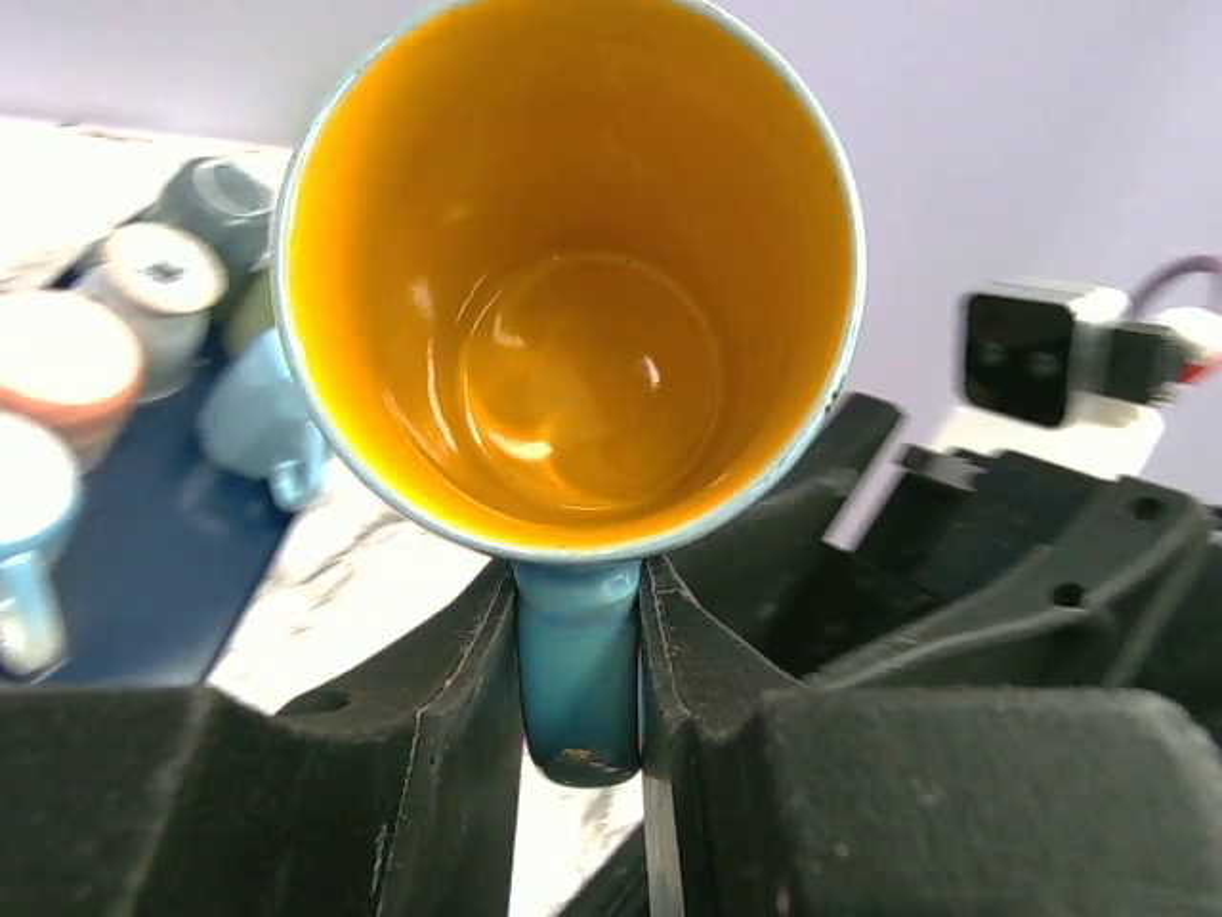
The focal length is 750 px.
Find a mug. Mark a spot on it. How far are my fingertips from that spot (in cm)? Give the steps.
Where the fingertips would meet: pixel (583, 562), depth ≈ 14.9 cm
Mug: pixel (569, 237), depth ≈ 15.2 cm
Forward = object depth - fingertip depth = 15.2 - 14.9 = 0.3 cm
Right of the fingertips ≈ -0.3 cm
Down from the fingertips ≈ -6.5 cm
Total distance = sqrt(forward^2 + right^2 + down^2) = sqrt(0.3^2 + (-0.3)^2 + (-6.5)^2) = 6.5 cm
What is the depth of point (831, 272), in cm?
11.3
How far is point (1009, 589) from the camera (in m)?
0.182
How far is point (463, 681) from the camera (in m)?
0.082
